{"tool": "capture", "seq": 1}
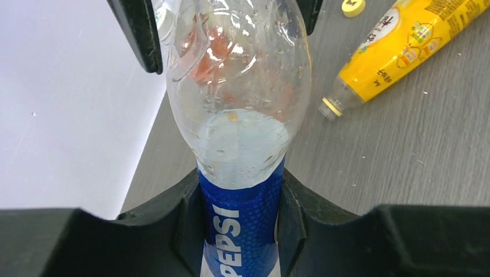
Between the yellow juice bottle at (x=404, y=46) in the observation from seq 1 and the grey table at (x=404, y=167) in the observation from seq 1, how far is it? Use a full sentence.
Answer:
The distance of the grey table at (x=404, y=167) in the observation from seq 1 from the yellow juice bottle at (x=404, y=46) in the observation from seq 1 is about 12 cm.
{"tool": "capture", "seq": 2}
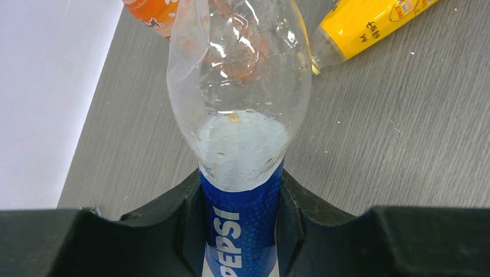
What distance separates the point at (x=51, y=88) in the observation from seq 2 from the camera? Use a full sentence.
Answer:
The z-distance from the camera to the point at (x=51, y=88) in the observation from seq 2 is 51 cm.
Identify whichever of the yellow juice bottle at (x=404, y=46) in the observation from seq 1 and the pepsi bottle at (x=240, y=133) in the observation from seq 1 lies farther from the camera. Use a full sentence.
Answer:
Checking the yellow juice bottle at (x=404, y=46) in the observation from seq 1 against the pepsi bottle at (x=240, y=133) in the observation from seq 1, the farther from the camera turns out to be the yellow juice bottle.
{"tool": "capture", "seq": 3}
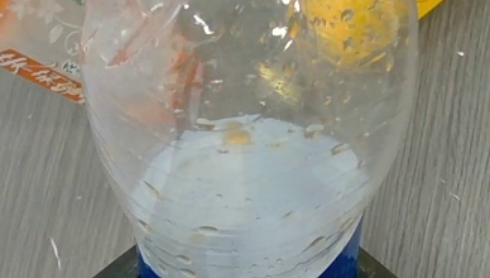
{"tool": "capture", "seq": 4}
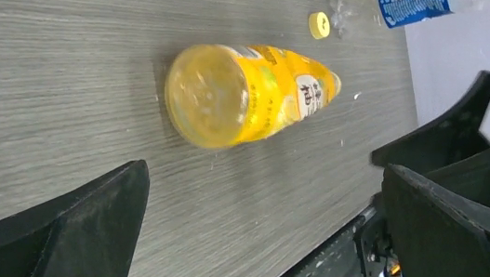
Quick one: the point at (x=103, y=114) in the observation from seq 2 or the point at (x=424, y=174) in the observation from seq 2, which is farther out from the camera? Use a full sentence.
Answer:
Of the point at (x=424, y=174) in the observation from seq 2 and the point at (x=103, y=114) in the observation from seq 2, the one sitting further away is the point at (x=103, y=114) in the observation from seq 2.
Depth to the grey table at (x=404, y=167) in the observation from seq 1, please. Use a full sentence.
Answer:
The image puts the grey table at (x=404, y=167) in the observation from seq 1 at a depth of 26 cm.
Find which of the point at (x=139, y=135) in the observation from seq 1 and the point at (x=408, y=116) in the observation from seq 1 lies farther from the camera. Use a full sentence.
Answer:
Measured from the camera, the farther of the point at (x=139, y=135) in the observation from seq 1 and the point at (x=408, y=116) in the observation from seq 1 is the point at (x=139, y=135) in the observation from seq 1.
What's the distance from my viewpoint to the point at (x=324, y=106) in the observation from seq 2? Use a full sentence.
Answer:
The range from the camera to the point at (x=324, y=106) in the observation from seq 2 is 28 cm.
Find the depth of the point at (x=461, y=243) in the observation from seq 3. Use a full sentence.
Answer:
The point at (x=461, y=243) in the observation from seq 3 lies at roughly 27 cm from the camera.
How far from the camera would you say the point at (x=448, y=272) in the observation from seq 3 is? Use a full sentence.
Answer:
The estimated depth of the point at (x=448, y=272) in the observation from seq 3 from the camera is 27 cm.
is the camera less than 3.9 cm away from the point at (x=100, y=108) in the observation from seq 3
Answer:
No.
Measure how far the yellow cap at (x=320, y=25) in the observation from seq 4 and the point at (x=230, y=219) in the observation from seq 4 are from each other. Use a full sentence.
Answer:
The distance of the yellow cap at (x=320, y=25) in the observation from seq 4 from the point at (x=230, y=219) in the observation from seq 4 is about 25 cm.
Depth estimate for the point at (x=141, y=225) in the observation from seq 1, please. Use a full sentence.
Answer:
Relative to the camera, the point at (x=141, y=225) in the observation from seq 1 sits at a depth of 6 cm.
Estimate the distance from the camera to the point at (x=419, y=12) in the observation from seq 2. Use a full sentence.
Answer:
From the look of it, the point at (x=419, y=12) in the observation from seq 2 is 22 cm from the camera.
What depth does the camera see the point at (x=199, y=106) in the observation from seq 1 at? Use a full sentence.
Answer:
Seen from the camera, the point at (x=199, y=106) in the observation from seq 1 lies at a depth of 8 cm.
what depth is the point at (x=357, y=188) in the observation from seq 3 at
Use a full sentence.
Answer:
Relative to the camera, the point at (x=357, y=188) in the observation from seq 3 sits at a depth of 9 cm.
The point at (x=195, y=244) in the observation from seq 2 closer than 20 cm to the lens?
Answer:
Yes.
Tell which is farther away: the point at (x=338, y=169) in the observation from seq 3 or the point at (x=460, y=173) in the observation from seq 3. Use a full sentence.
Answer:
Out of the point at (x=338, y=169) in the observation from seq 3 and the point at (x=460, y=173) in the observation from seq 3, the one further from the camera is the point at (x=460, y=173) in the observation from seq 3.
